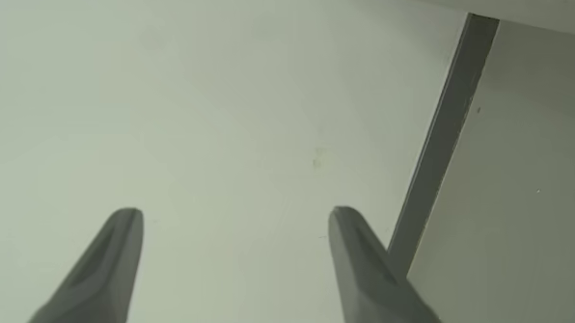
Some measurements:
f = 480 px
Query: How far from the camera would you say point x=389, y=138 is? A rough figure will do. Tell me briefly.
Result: The distance between the lens and point x=389, y=138 is 67 centimetres.
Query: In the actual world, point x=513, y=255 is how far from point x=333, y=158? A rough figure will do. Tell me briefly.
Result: The segment joining point x=513, y=255 and point x=333, y=158 has a length of 26 centimetres.
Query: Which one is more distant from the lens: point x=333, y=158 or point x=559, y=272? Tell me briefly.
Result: Of point x=333, y=158 and point x=559, y=272, the one sitting further away is point x=333, y=158.
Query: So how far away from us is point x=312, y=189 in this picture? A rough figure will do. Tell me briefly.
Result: Relative to the camera, point x=312, y=189 sits at a depth of 66 centimetres.
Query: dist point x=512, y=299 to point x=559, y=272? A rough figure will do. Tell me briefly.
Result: distance from point x=512, y=299 to point x=559, y=272 is roughly 7 centimetres
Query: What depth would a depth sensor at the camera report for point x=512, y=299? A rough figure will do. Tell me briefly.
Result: Seen from the camera, point x=512, y=299 lies at a depth of 57 centimetres.
